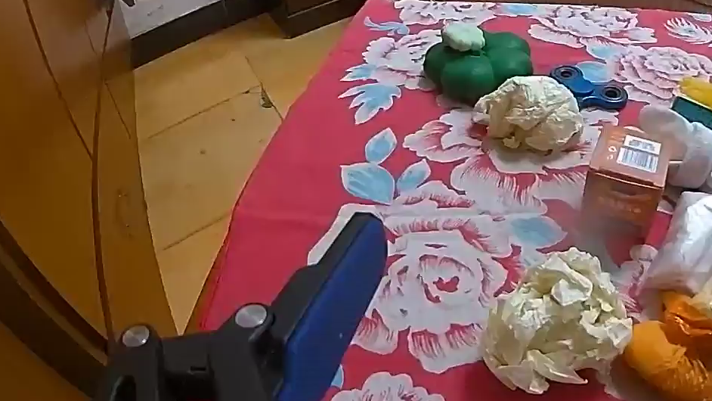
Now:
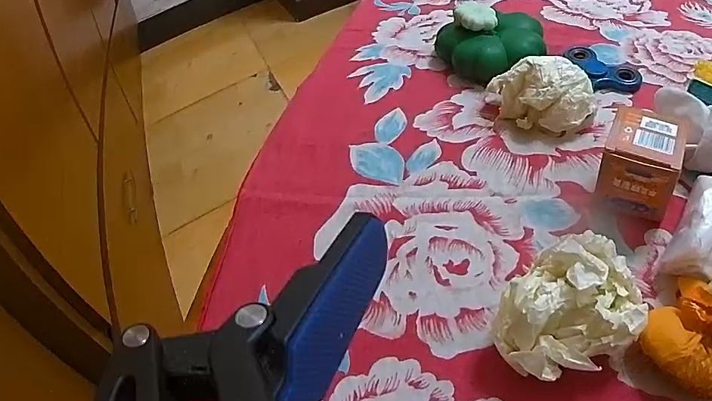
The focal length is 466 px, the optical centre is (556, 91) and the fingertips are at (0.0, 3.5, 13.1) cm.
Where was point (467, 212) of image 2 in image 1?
[456, 230]
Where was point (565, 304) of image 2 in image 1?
[550, 320]
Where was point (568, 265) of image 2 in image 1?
[552, 282]
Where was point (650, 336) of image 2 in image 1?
[635, 349]
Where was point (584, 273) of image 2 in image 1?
[568, 290]
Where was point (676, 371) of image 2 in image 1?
[661, 383]
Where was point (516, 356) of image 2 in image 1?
[505, 370]
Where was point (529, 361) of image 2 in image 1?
[517, 375]
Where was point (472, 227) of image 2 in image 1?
[462, 245]
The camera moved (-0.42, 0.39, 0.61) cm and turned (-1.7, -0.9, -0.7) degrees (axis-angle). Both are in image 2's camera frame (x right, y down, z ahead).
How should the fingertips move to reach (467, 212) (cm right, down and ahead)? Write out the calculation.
Match in image 1: (456, 230)
Lens distortion: small
Corrected for the turn = (456, 230) rotated by (1.7, 0.9, 0.7) degrees = (463, 213)
Shift in x = 463 − 467 = -4 px, too small to triangulate
Depth by eye ≈ 26.7 cm
Right of the camera ≈ -5.3 cm
Down from the camera ≈ 7.1 cm
From the fingertips = (right, down, depth) − fingertips = (-5.3, 7.1, 26.7) − (0.0, 3.5, 13.1) = (-5.3, 3.6, 13.6) cm
Would the fingertips close on that exact spot? no
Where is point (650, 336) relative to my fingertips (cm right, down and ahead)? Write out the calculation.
Match in image 1: (635, 349)
Lens distortion: too large to triangulate
Depth by eye ≈ 18.7 cm
Right of the camera ≈ 4.3 cm
Down from the camera ≈ 11.0 cm
From the fingertips = (right, down, depth) − fingertips = (4.3, 11.0, 18.7) − (0.0, 3.5, 13.1) = (4.3, 7.5, 5.6) cm
Would the fingertips close on that exact spot? no
